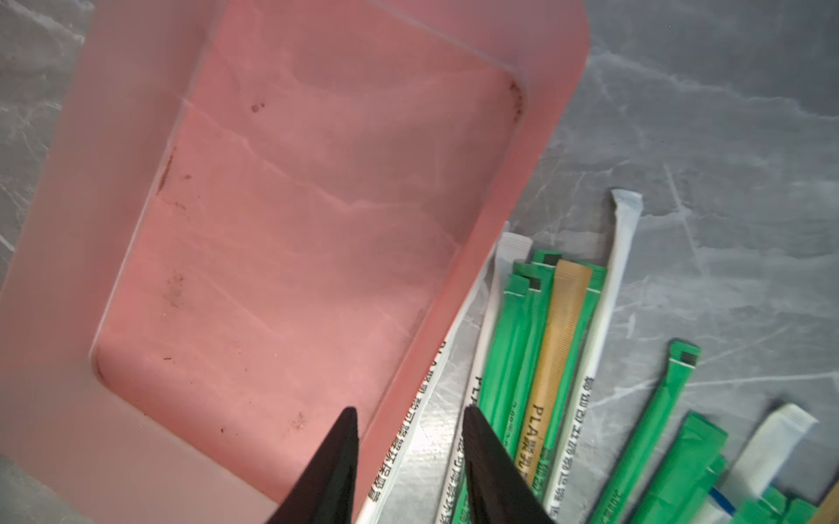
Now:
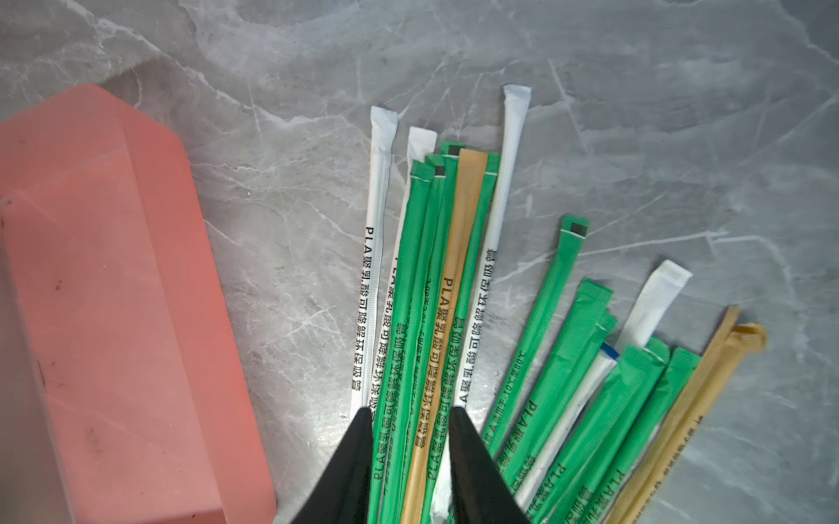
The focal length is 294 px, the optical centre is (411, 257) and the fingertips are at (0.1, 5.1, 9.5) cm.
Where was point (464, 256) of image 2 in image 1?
[558, 382]
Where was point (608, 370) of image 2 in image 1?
[719, 522]
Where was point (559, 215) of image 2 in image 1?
[666, 339]
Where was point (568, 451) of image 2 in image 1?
out of view
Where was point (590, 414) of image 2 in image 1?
out of view
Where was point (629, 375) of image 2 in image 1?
out of view
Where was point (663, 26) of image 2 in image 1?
[800, 140]
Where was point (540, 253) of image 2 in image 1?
[641, 380]
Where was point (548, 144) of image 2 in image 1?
[657, 259]
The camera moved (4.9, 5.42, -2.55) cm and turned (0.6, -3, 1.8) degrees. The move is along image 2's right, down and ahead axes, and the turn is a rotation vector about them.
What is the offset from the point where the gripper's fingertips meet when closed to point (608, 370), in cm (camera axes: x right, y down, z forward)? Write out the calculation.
In image 1: (719, 522)
Lens distortion: small
Corrected for the turn = (719, 522) rotated by (-0.6, 3, -1.8) degrees = (766, 533)
Disparity in y = 533 - 370 = 163 px
Pixels from centre = 533 - 257 = 276 px
Depth = (focal length * move down - pixels from centre * move ahead) / disparity = (294 * 5.42 - 276 * (-2.55)) / 163 = (1593.48 - (-703.8)) / 163 = 2297.28 / 163 = 14.1 cm
Right of the camera ~ 9.5 cm
Down from the camera ~ 5.0 cm
Offset = (right, down, depth) - fingertips = (9.5, 5.0, 14.1) - (0.1, 5.1, 9.5) = (9.4, -0.1, 4.6) cm
Between the fingers? no
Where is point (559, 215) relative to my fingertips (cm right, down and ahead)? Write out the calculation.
In image 1: (666, 339)
Lens distortion: small
Corrected for the turn = (666, 339) rotated by (-0.6, 3, -1.8) degrees = (698, 338)
Disparity in x = 698 - 559 = 139 px
Pixels from centre = 698 - 411 = 287 px
Depth = (focal length * move right - pixels from centre * move ahead) / disparity = (294 * 4.9 - 287 * (-2.55)) / 139 = (1440.6 - (-731.85)) / 139 = 2172.45 / 139 = 15.6 cm
Right of the camera = (x - centre x) * depth / focal length = (559 - 411) * 15.6 / 294 = 7.9 cm
Down from the camera = (y - centre y) * depth / focal length = (215 - 257) * 15.6 / 294 = -2.2 cm
Offset = (right, down, depth) - fingertips = (7.9, -2.2, 15.6) - (0.1, 5.1, 9.5) = (7.8, -7.3, 6.1) cm
Between the fingers? no
